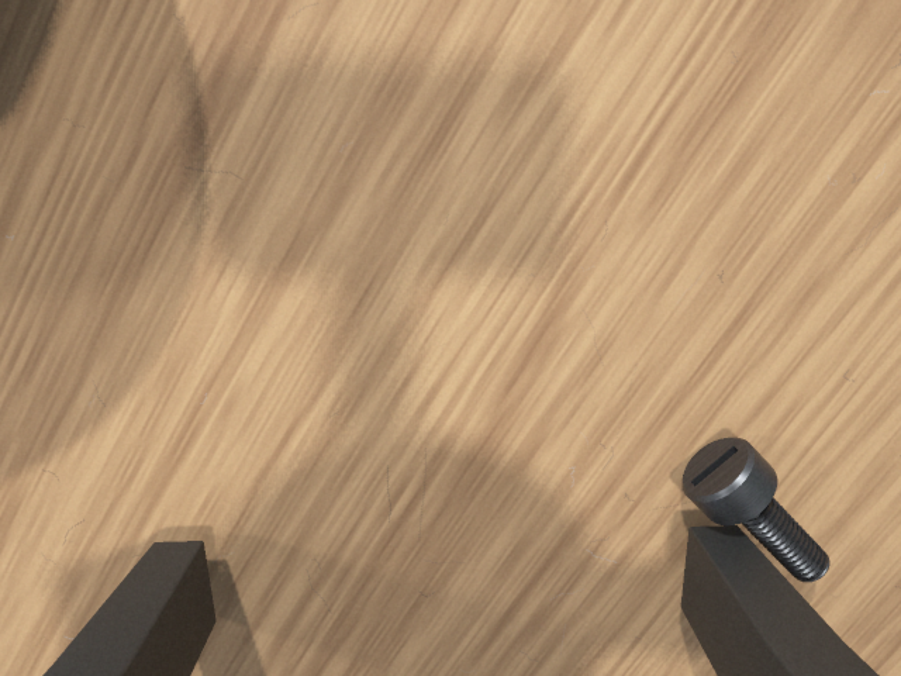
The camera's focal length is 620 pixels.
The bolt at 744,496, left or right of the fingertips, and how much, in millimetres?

Looks like 52 millimetres to the right.

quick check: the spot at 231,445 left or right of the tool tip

Easy: left.

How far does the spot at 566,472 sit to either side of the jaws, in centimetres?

2.4 centimetres to the right, approximately.

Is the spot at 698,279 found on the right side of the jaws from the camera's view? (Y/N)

Y

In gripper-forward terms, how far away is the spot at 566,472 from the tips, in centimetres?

Something like 0.7 centimetres.

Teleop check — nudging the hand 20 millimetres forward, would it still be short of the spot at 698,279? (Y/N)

N

